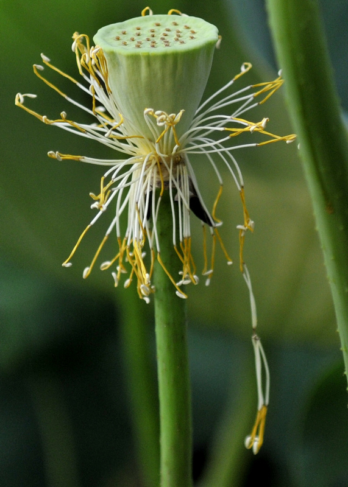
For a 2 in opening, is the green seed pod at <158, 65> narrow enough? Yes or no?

Yes.

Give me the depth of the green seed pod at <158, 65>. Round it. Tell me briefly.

The green seed pod at <158, 65> sits 24 cm from the camera.

